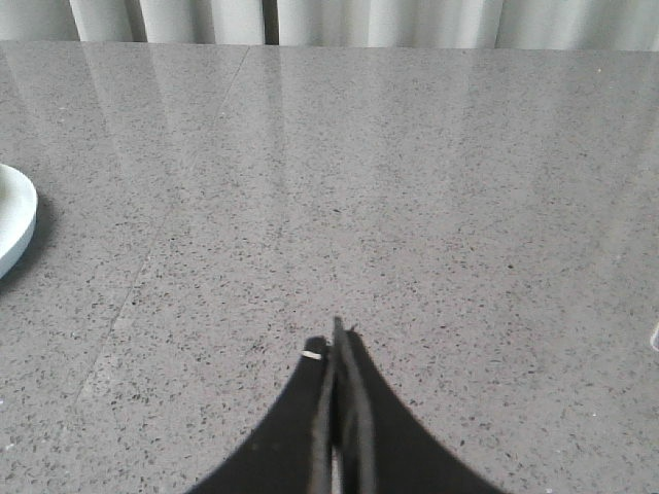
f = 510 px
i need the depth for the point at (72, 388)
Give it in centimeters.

25.6 centimeters

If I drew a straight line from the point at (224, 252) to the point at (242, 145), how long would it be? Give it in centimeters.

14.7 centimeters

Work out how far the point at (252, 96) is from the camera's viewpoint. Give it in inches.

21.1 inches

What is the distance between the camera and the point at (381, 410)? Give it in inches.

3.2 inches

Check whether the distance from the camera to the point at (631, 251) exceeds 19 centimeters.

Yes

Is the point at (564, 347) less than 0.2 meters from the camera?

No

